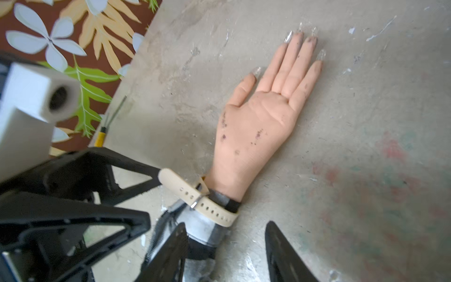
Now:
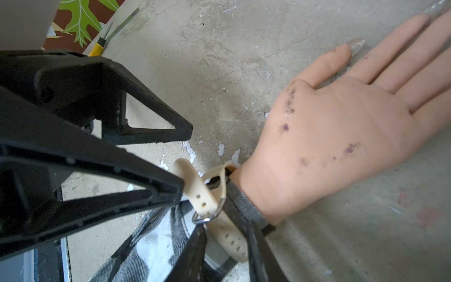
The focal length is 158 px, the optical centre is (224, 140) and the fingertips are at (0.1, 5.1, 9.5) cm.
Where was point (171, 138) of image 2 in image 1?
[150, 185]
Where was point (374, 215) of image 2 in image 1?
[302, 188]
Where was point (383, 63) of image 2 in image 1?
[272, 77]
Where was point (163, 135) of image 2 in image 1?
[144, 186]
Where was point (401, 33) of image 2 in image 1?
[276, 57]
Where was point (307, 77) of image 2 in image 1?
[232, 101]
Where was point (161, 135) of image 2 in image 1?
[143, 186]
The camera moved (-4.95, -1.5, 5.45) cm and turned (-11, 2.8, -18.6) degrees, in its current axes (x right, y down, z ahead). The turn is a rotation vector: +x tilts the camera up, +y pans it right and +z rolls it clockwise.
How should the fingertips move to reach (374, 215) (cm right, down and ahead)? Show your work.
In image 1: (302, 188)
Lens distortion: small
With the camera's turn undone = (302, 188) rotated by (11, -2.8, 18.6) degrees = (276, 176)
Parallax in x = 276 - 374 = -98 px
Pixels from centre = 276 - 224 = 52 px
Depth = (focal length * move right - pixels from centre * move ahead) / parallax = (158 * (-4.95) - 52 * 5.45) / (-98) = (-782.1 - 283.4) / (-98) = -1065.5 / (-98) = 10.9 cm
Right of the camera: about 10.4 cm
Down from the camera: about 4.8 cm
From the fingertips = (right, down, depth) - fingertips = (10.4, 4.8, 10.9) - (0.1, 5.1, 9.5) = (10.3, -0.3, 1.4) cm
Would the fingertips close on that exact spot? no
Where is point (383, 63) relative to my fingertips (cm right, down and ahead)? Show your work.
In image 1: (272, 77)
Lens distortion: small
With the camera's turn undone = (272, 77) rotated by (11, -2.8, 18.6) degrees = (292, 60)
Parallax in x = 292 - 383 = -91 px
Pixels from centre = 292 - 224 = 68 px
Depth = (focal length * move right - pixels from centre * move ahead) / parallax = (158 * (-4.95) - 68 * 5.45) / (-91) = (-782.1 - 370.6) / (-91) = -1152.7 / (-91) = 12.7 cm
Right of the camera: about 12.9 cm
Down from the camera: about -5.8 cm
From the fingertips = (right, down, depth) - fingertips = (12.9, -5.8, 12.7) - (0.1, 5.1, 9.5) = (12.8, -10.9, 3.2) cm
Would the fingertips close on that exact spot? no
